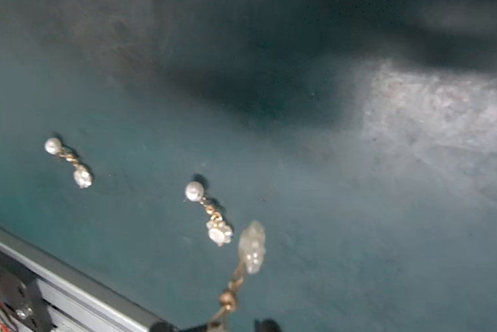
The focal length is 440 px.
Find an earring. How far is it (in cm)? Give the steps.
Location: (54, 145)
Edge pixels: (48, 138), (90, 184)
Size in pixels = sqrt((90 - 48)^2 + (184 - 138)^2) = 62 px
Real size: about 3.2 cm
Depth = focal length * real size / size in pixels = 440 * 3.2 / 62 = 22.7 cm
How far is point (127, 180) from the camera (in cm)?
21.7
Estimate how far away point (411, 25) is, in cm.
11.7
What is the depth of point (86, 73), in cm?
19.9
